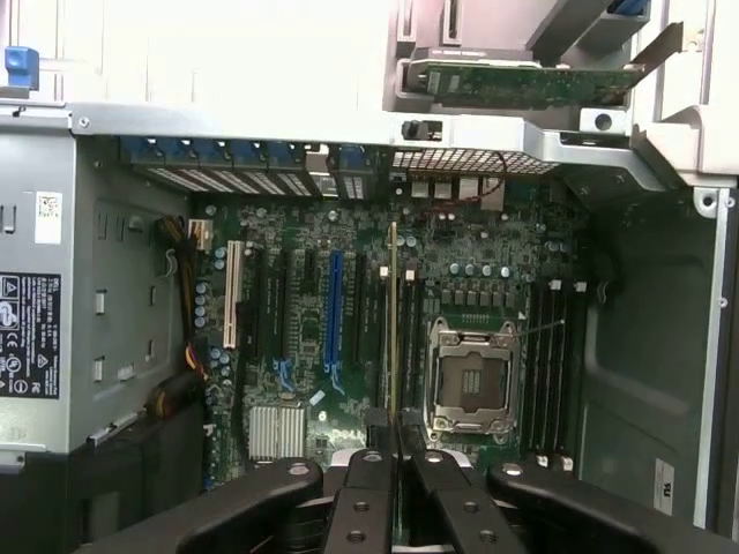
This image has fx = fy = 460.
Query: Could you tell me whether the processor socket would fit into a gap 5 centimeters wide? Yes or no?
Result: no
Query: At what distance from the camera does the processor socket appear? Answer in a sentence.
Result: Its depth is about 37.3 centimeters.
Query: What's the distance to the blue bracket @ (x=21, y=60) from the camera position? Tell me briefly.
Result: Somewhere near 22.7 centimeters.
